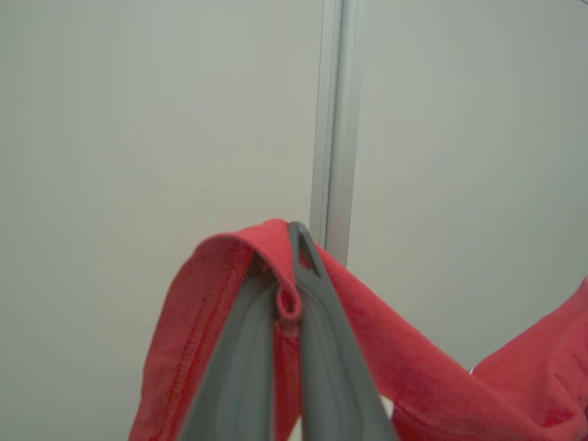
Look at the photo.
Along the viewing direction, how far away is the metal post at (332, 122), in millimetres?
Around 450 millimetres

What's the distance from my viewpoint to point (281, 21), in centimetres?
Around 38.9 centimetres

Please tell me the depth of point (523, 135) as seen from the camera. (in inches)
Around 22.0 inches

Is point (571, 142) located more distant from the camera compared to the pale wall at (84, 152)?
Yes

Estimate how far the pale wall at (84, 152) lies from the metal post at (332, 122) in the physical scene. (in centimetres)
Around 32.7 centimetres

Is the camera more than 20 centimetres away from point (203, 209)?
Yes

